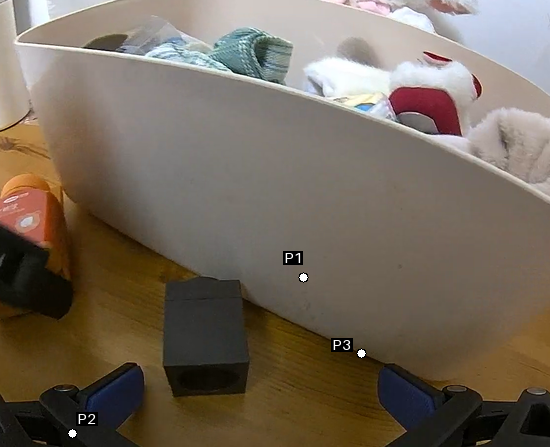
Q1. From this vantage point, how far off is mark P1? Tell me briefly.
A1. Roughly 14.4 cm.

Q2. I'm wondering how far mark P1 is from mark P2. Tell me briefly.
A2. Just about 10.3 cm.

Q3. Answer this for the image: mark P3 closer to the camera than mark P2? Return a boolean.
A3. false

